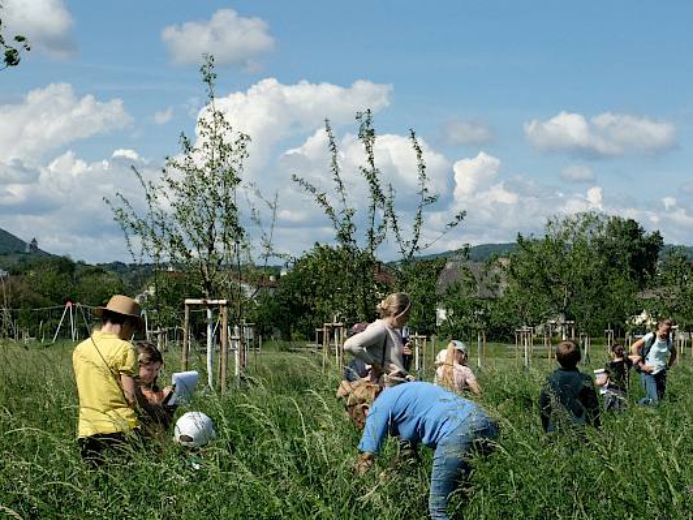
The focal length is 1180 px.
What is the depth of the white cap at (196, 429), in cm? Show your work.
Edges: (173, 430), (215, 430)
Physical size ~ 23.2 cm
Size in pixels = 215 - 173 = 42 px
Distance = focal length * physical size / size in pixels = 1180 * 23.2 / 42 = 651.8 cm
